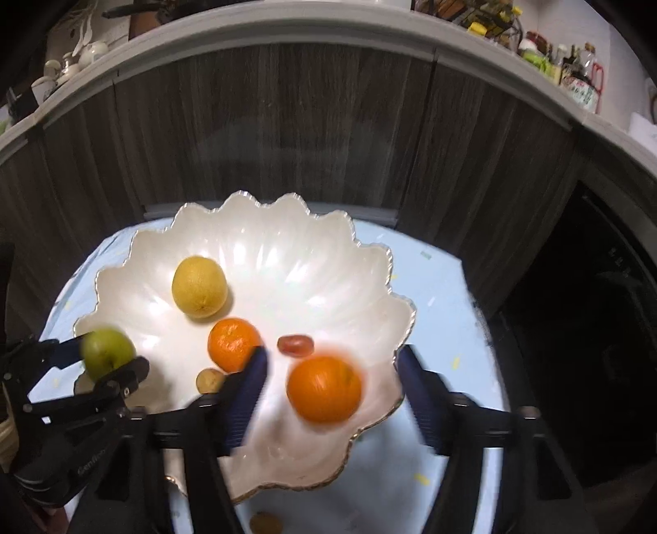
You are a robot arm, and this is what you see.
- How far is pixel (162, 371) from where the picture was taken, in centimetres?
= 17.8
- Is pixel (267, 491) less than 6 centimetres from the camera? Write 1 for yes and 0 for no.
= 0
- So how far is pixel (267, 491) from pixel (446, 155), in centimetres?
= 52.0
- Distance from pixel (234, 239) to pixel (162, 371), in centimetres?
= 15.6
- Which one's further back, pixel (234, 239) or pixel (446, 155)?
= pixel (446, 155)
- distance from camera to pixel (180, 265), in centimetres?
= 19.8
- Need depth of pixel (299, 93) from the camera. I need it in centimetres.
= 31.2
